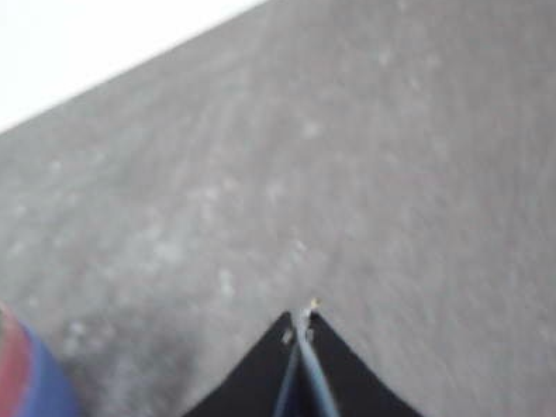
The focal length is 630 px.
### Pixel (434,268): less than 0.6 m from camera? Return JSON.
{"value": true}

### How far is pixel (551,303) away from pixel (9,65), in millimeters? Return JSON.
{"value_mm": 825}

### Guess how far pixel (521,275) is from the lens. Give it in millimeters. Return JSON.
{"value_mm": 289}

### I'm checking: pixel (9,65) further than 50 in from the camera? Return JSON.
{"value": false}

